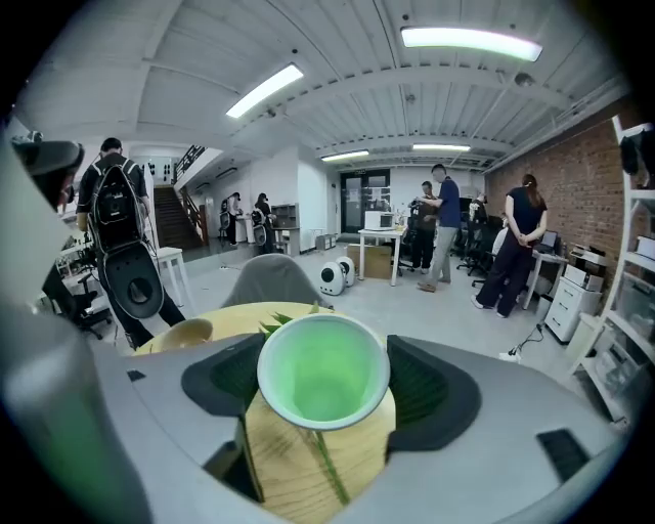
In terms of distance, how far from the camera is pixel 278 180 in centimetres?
376.4

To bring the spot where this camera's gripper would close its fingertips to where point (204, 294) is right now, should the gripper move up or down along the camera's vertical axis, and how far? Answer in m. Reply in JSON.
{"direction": "down", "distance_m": 0.444}

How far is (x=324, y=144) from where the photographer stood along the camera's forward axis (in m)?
3.56

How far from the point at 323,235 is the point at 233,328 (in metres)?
4.35

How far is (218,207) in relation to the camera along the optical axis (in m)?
5.15

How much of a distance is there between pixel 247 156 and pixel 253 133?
1.61 meters

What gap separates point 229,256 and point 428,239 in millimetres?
4127

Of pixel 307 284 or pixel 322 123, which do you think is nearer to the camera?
pixel 307 284

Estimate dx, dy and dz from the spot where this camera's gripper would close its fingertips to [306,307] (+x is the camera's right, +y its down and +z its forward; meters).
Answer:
(-0.046, 0.079, 0.314)

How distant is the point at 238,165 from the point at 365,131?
402.0 centimetres

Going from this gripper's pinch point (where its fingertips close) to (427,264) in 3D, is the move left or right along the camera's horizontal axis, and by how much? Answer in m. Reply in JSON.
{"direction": "right", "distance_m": 1.860}

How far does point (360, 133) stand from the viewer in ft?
9.53

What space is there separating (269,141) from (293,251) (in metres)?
2.81

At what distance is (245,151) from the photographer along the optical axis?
3.12m

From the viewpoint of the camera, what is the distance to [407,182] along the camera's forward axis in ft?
13.65

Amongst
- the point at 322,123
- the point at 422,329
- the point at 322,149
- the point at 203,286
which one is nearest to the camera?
the point at 422,329

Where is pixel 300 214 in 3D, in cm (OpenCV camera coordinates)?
(-63.9, -117.6, 380.7)

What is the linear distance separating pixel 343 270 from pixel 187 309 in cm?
204.6

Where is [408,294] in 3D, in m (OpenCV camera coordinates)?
(1.114, 0.451, 1.895)

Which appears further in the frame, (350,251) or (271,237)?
(271,237)

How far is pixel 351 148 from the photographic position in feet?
11.35

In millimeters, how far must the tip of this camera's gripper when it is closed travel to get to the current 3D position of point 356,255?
2399

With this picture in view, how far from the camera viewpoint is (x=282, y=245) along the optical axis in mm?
3868

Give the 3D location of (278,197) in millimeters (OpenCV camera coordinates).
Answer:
(-1249, -1707, 3877)

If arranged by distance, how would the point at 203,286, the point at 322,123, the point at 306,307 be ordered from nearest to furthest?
the point at 306,307
the point at 203,286
the point at 322,123

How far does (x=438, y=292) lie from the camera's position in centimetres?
188.4
